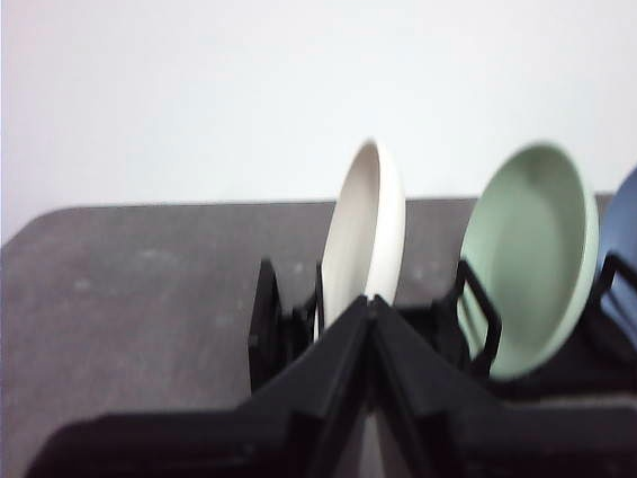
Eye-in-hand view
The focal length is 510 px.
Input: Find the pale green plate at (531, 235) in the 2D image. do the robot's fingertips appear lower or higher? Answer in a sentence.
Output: The robot's fingertips are lower in the 2D image.
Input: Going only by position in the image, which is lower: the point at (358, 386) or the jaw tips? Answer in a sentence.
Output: The point at (358, 386) is lower in the image.
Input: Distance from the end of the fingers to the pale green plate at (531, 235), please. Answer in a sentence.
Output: That's about 0.372 m.
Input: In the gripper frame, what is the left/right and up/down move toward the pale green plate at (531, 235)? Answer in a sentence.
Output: Go 0.147 m to the right and 0.115 m down.
